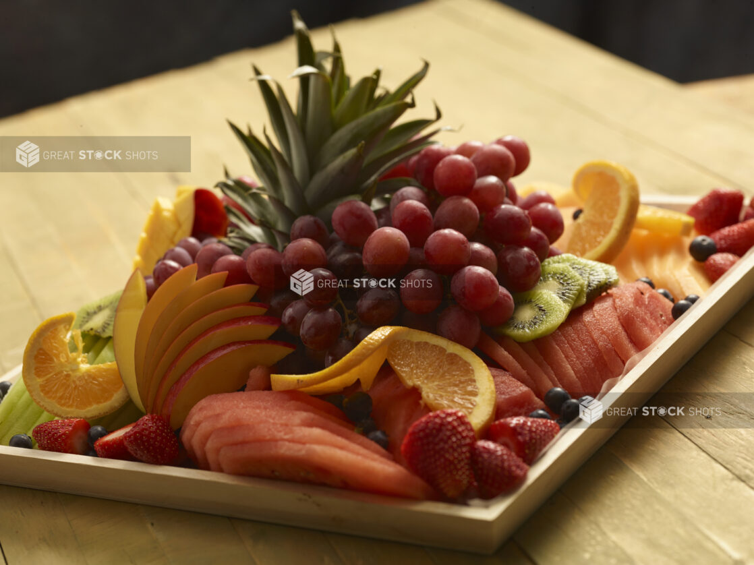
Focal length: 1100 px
Please tell me the depth of the sliced apple @ (129, 332) as seen from the camera. Use centimeters. Answer in JSON.
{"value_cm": 63.4}

Estimate depth: the pineapple crown @ (323, 143). Use centimeters. Answer in JSON.
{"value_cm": 65.2}

What distance separates the kiwi slice @ (589, 274) from the strawberry @ (441, 450)? Use centimeters. Answer in JSON.
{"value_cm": 16.1}

Estimate depth: the red grape @ (474, 288). Use centimeters. Answer in JSON.
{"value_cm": 59.1}

i need the depth for the orange slice @ (413, 370)
Use centimeters. Answer in JSON.
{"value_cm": 58.5}

Which of these is closer to the viewer: the kiwi slice @ (589, 274) or the strawberry @ (441, 450)? Answer in JSON.
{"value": "strawberry"}

distance from camera to the surface at (483, 166)? Use centimeters. Answer in JSON.
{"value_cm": 66.1}

Can you tell how far the surface at (246, 375) is from the camera? Use centimeters. Answer in JSON.
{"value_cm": 62.0}

